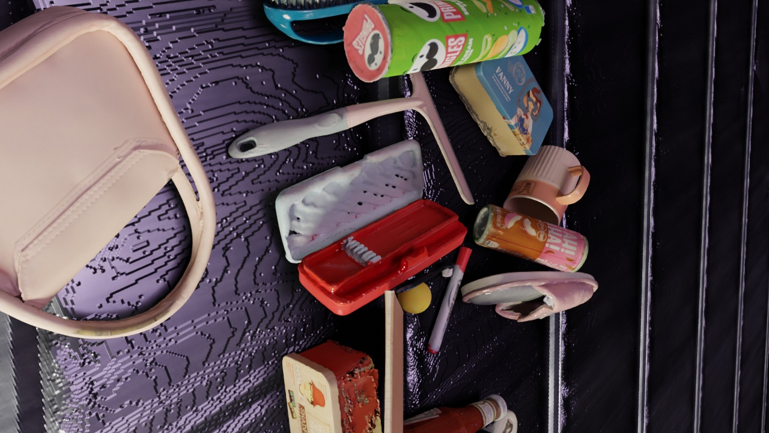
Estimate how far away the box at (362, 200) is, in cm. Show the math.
Edges: (307, 291), (450, 209)
Physical size ≈ 17.2 cm
Apparent size = √((450 − 307)² + (291 − 209)²) = 165 px
Focal length ≈ 550 px
Distance = focal length × physical size ÷ apparent size = 550 × 17.2 ÷ 165 = 57.3 cm
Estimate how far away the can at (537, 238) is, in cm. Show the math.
Edges: (474, 222), (586, 258)
Physical size ≈ 16.0 cm
Apparent size = √((586 − 474)² + (258 − 222)²) = 118 px
Distance = focal length × physical size ÷ apparent size = 550 × 16.0 ÷ 118 = 74.6 cm
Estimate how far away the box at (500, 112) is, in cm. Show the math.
Edges: (481, 61), (536, 154)
Physical size ≈ 14.3 cm
Apparent size = √((536 − 481)² + (154 − 61)²) = 108 px
Distance = focal length × physical size ÷ apparent size = 550 × 14.3 ÷ 108 = 72.8 cm
